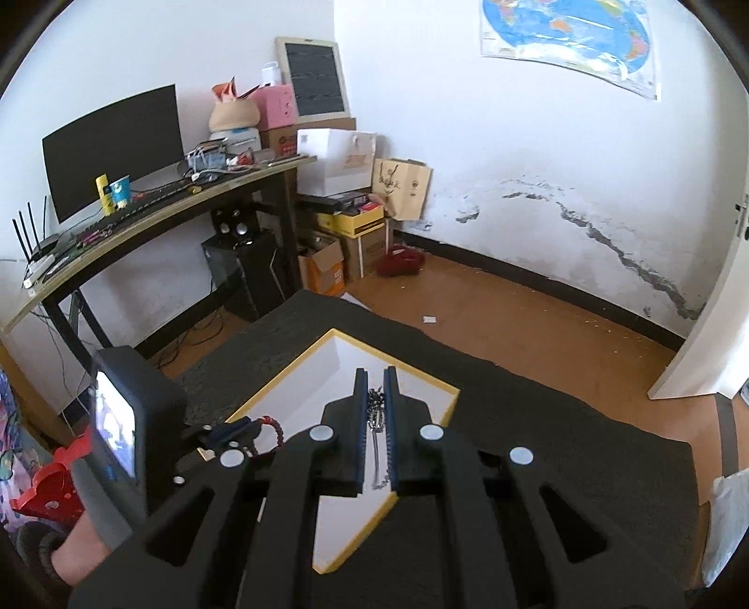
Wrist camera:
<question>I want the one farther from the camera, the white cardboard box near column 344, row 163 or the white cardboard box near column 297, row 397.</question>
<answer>white cardboard box near column 344, row 163</answer>
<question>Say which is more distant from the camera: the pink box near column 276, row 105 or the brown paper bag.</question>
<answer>brown paper bag</answer>
